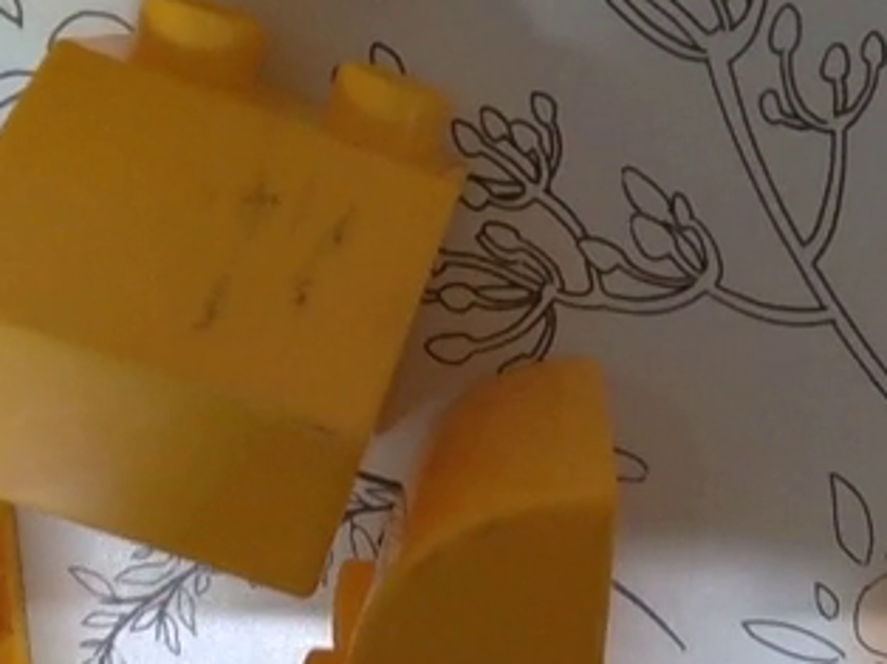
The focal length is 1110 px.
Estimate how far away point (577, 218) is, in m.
0.100
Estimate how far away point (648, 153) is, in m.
0.098
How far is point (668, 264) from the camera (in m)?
0.101
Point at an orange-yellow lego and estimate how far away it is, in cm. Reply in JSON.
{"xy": [170, 283], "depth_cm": 7.5}
